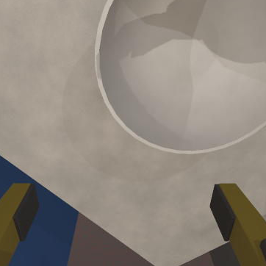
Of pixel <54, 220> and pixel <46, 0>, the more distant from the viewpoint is pixel <54, 220>.
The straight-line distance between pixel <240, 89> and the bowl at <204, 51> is 4.5 cm.
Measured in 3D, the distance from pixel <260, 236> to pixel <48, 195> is 70.1 cm.
